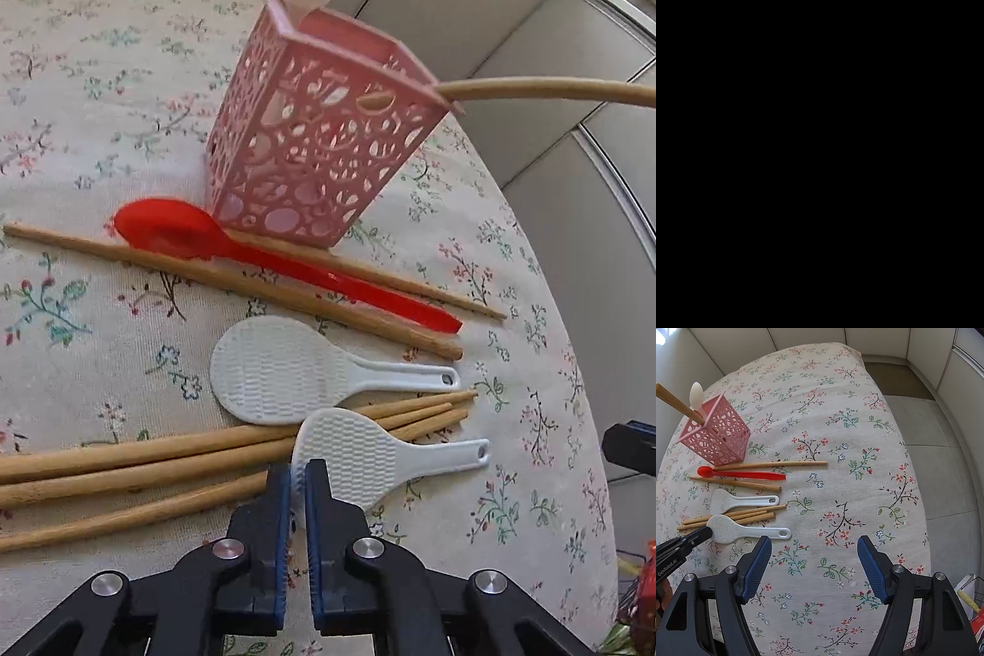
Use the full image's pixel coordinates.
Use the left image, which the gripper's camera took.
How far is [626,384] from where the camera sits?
24.87 inches

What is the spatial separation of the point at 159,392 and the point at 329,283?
0.309 feet

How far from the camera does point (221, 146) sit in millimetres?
171

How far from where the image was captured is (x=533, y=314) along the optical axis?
0.295m

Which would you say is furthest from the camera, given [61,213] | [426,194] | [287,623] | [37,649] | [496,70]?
[496,70]

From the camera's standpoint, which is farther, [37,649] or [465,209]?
[465,209]

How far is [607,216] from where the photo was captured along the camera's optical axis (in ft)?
2.172

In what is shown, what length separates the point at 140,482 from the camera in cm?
11.4

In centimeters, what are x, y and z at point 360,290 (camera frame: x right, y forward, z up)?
(1.6, 19.6, 1.9)

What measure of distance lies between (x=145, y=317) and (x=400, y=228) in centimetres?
17.0

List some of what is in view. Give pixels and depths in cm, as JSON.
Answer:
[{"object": "chopstick", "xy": [579, 92], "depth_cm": 10.3}, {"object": "red spoon", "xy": [182, 235], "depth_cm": 15.6}, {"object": "pink perforated holder", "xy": [315, 133], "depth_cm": 13.9}]

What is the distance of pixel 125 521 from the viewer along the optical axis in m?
0.107

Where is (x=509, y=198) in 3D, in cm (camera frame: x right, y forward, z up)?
(46.6, 90.1, 34.0)

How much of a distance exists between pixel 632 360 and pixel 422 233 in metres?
0.672

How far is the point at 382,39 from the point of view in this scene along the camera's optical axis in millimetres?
160

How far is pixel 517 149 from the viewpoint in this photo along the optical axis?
86.3 cm

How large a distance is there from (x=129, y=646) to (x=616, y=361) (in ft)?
2.884

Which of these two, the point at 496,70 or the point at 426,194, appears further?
the point at 496,70
